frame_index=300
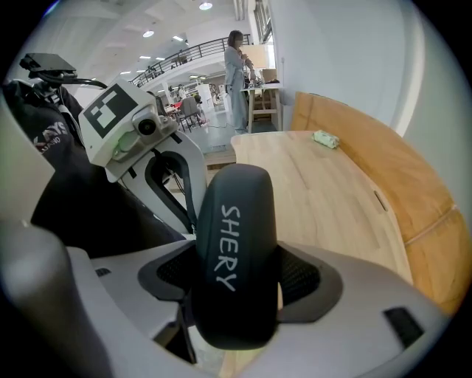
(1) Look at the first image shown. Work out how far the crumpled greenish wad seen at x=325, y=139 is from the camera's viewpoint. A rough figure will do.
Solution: 0.5 m
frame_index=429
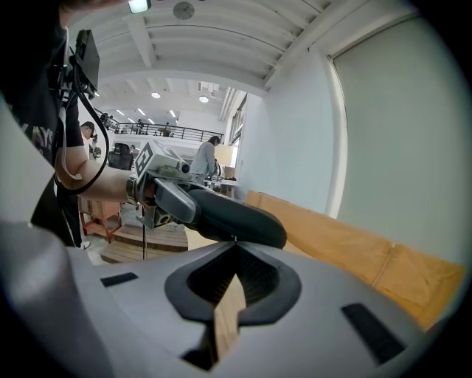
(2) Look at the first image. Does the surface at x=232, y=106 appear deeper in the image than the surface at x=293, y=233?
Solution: yes
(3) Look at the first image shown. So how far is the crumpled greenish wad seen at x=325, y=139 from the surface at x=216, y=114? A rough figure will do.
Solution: 3.6 m
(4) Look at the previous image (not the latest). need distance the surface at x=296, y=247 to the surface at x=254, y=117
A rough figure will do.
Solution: 2.5 m
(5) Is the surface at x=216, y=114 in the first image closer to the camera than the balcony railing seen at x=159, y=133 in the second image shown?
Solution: yes
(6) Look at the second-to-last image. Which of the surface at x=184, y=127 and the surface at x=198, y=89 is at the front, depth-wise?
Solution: the surface at x=184, y=127
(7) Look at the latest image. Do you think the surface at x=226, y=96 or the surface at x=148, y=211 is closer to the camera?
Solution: the surface at x=148, y=211
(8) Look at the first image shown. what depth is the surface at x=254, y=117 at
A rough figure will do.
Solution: 2.1 m
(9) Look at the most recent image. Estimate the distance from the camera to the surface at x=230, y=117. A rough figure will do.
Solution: 5.2 m
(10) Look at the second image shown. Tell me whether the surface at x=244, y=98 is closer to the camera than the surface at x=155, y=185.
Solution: no
